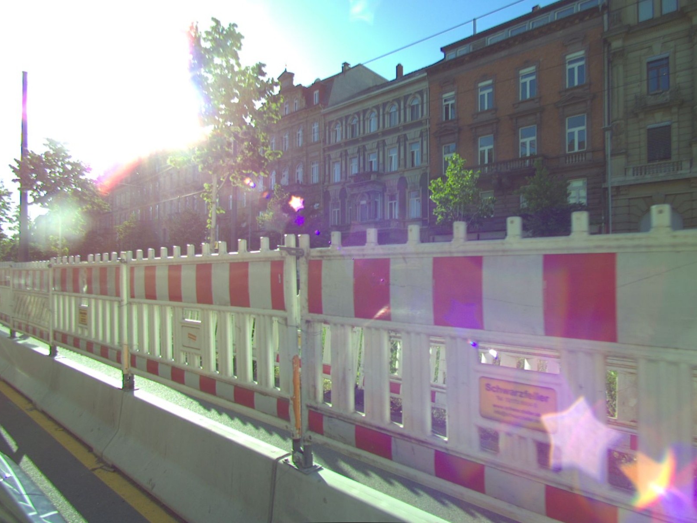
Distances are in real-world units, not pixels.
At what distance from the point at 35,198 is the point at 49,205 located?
53cm

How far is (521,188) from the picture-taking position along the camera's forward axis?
23.2m

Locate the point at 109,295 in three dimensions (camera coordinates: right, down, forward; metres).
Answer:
(-2.01, 0.28, 3.72)

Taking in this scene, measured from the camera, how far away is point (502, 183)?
1104 inches

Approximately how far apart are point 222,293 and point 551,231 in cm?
1832

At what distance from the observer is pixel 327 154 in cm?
201

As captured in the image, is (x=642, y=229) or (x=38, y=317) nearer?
(x=38, y=317)

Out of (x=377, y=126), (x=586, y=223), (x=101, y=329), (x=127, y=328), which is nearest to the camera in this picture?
(x=377, y=126)

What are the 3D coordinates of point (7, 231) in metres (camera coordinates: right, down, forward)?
(-17.06, -1.45, 22.19)

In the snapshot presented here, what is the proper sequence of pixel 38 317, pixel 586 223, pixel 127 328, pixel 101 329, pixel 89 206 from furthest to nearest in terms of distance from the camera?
pixel 586 223, pixel 89 206, pixel 101 329, pixel 127 328, pixel 38 317

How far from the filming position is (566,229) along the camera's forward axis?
2248cm

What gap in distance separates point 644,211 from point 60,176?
27.4 metres

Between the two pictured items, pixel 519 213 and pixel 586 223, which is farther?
pixel 519 213

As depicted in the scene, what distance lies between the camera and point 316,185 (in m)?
42.5

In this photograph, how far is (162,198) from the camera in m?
64.9

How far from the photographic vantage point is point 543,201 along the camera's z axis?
22.0 meters

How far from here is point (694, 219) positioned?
21953 mm

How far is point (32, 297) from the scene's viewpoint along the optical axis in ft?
18.3

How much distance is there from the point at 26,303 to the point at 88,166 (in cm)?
1138

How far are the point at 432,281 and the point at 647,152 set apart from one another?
1556 centimetres

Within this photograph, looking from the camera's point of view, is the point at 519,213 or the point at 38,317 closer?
the point at 38,317

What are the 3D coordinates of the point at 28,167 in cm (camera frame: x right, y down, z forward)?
(-1091, -312, 1507)

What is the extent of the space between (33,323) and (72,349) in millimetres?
3435
